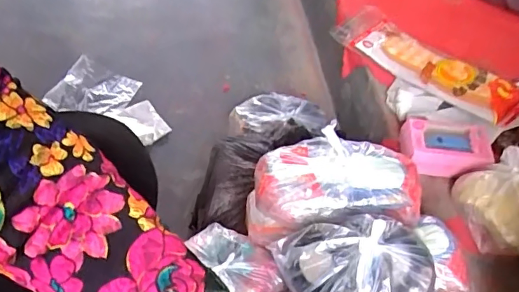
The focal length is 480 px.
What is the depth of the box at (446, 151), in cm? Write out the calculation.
Edge pixels: (400, 144), (493, 155)
Actual span ~ 13.3 cm
Apparent span = sqrt((493 - 400)**2 + (155 - 144)**2) = 94 px
Depth = focal length * actual span / apparent span = 480 * 13.3 / 94 = 67.9 cm
